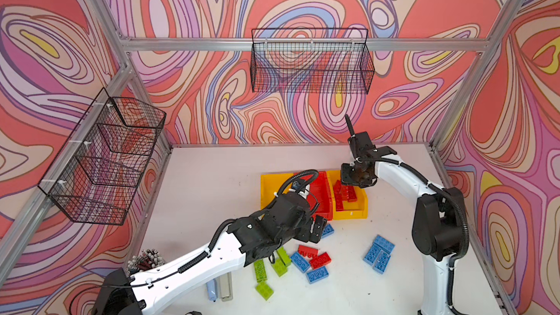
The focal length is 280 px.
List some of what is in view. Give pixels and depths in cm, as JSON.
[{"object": "blue lego brick", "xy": [381, 263], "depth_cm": 88.3}, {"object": "blue lego brick", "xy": [381, 243], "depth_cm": 92.6}, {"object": "green lego brick", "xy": [266, 292], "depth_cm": 83.2}, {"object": "blue lego brick", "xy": [372, 253], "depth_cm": 90.0}]
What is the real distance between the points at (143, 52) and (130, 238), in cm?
64.6
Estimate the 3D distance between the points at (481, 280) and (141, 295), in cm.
95.3
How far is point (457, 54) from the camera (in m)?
0.985
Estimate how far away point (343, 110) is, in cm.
116.8
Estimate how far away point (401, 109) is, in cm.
116.5
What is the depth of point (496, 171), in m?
0.918
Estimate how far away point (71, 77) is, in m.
0.733
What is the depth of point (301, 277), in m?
0.870
